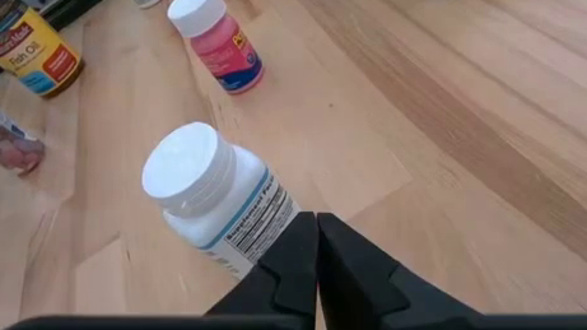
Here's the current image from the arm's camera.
The white-capped bottle at (213, 195) sits 17.1 centimeters from the camera.
The z-distance from the camera to the surface at (391, 103) is 25.7 centimeters.
In camera coordinates, the surface at (275, 60) has a depth of 33.6 centimeters.
The vector from the white-capped bottle at (213, 195) to the surface at (381, 66) has a length of 16.3 centimeters.
Ranking the surface at (65, 228) and the surface at (80, 111) by depth, the farther comes out as the surface at (80, 111).
In terms of distance to the camera, between the surface at (68, 70) and the surface at (381, 66) the larger belongs to the surface at (68, 70).
The distance of the surface at (68, 70) from the surface at (80, 111) is about 8.5 centimeters.
